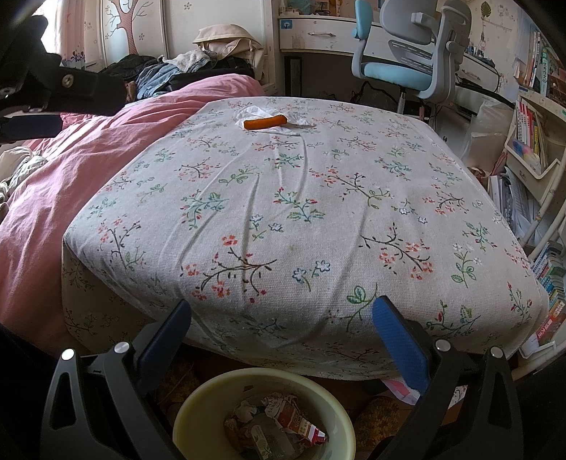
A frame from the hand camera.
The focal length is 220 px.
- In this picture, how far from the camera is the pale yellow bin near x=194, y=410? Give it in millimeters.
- Estimated at 189 millimeters.
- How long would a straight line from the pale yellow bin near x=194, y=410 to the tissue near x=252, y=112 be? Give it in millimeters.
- About 447 millimeters apart.
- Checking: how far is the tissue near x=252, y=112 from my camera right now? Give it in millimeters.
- It's about 335 millimeters away.
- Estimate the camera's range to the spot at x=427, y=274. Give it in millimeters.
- Approximately 118 millimeters.
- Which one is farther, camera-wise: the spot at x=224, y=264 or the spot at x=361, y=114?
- It would be the spot at x=361, y=114.
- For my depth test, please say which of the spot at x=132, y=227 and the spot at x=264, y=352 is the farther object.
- The farther one is the spot at x=264, y=352.
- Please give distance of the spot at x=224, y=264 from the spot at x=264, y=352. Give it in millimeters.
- They're about 113 millimeters apart.
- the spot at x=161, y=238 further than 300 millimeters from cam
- No
